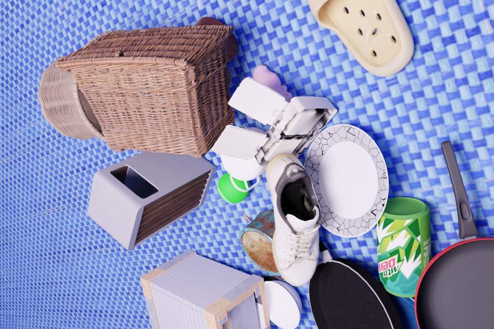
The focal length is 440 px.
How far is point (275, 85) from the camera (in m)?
0.758
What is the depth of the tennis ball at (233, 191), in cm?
88.9
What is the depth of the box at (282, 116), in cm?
73.2
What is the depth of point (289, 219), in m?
0.700
